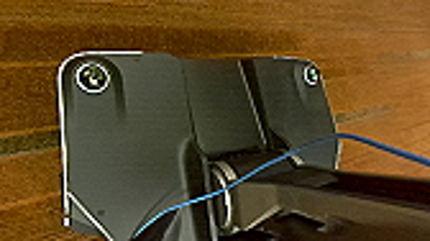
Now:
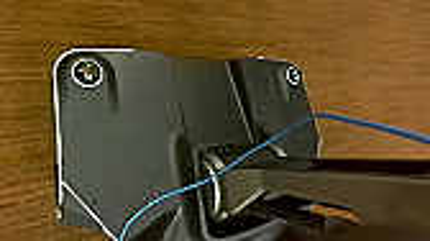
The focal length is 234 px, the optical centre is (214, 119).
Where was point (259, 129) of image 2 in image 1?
[274, 134]
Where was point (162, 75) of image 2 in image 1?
[171, 78]
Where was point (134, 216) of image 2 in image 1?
[141, 229]
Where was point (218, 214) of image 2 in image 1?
[230, 227]
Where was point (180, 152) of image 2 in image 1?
[189, 160]
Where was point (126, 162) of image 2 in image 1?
[133, 171]
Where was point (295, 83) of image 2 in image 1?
[313, 83]
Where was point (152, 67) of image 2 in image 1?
[160, 70]
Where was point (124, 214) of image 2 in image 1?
[130, 225]
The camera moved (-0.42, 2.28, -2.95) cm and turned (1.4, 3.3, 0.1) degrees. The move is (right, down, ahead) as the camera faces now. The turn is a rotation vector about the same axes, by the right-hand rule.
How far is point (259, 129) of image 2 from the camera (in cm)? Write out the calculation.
Match in image 1: (274, 134)
Lens distortion: small
Corrected for the turn = (274, 134) rotated by (-1.4, -3.3, -0.1) degrees = (260, 139)
Parallax in y = 139 - 129 = 10 px
Pixels from centre = 139 - 119 = 20 px
Depth = (focal length * move down - pixels from centre * move ahead) / parallax = (234 * 2.28 - 20 * (-2.95)) / 10 = (533.52 - (-59)) / 10 = 592.52 / 10 = 59.3 cm
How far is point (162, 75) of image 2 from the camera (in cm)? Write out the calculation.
Match in image 1: (171, 78)
Lens distortion: small
Corrected for the turn = (171, 78) rotated by (-1.4, -3.3, -0.1) degrees = (157, 83)
Parallax in y = 83 - 75 = 8 px, too small to triangulate
Depth by eye ~ 50.8 cm
